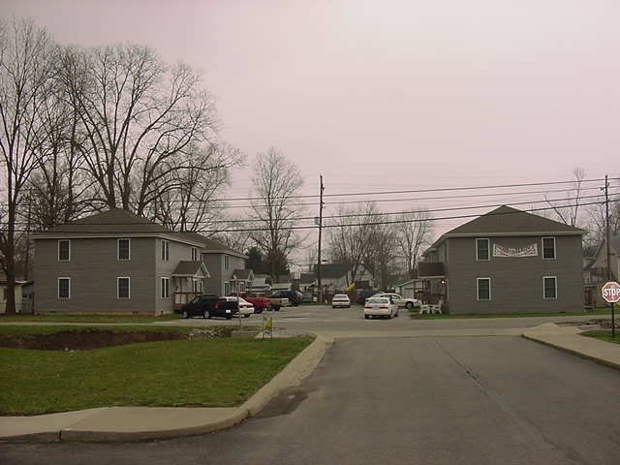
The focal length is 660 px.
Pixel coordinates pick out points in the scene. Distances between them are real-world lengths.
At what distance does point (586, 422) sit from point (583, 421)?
0.07m

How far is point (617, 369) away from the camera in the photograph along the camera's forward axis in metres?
16.1

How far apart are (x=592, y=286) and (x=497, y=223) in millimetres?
19203

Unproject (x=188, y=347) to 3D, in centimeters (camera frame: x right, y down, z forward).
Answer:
(-420, 396, 2289)

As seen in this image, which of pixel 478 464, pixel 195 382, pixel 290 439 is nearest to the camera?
pixel 478 464

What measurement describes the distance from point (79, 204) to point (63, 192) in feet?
8.27

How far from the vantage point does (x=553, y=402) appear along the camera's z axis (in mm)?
11633

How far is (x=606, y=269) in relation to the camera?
224 ft

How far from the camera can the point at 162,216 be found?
69875mm

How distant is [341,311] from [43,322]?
2781 cm

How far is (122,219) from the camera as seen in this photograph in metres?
50.4

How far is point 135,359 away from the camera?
61.1 feet

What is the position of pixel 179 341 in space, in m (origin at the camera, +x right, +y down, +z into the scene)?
(-5.17, 4.33, 26.33)

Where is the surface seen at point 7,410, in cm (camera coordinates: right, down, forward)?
(-496, 291, 1088)

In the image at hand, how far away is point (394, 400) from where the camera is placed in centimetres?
1216

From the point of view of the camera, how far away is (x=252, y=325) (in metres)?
35.8

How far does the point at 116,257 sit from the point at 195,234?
17.6m

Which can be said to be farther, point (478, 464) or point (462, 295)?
point (462, 295)

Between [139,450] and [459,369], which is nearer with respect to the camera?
[139,450]

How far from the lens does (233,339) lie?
87.7 feet

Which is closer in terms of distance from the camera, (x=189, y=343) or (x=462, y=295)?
(x=189, y=343)

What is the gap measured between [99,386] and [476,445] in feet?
26.7

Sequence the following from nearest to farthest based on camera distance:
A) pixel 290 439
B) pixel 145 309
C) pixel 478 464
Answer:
pixel 478 464, pixel 290 439, pixel 145 309
